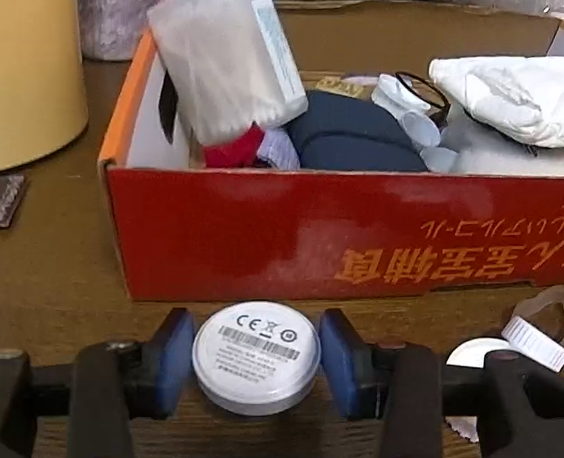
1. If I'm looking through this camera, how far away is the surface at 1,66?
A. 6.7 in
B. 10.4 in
B
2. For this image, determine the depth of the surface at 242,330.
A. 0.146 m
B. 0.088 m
A
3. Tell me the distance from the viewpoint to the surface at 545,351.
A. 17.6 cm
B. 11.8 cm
A
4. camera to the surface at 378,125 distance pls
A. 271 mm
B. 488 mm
A
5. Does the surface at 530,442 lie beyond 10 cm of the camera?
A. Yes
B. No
B
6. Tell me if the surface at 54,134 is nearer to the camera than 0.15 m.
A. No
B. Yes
A
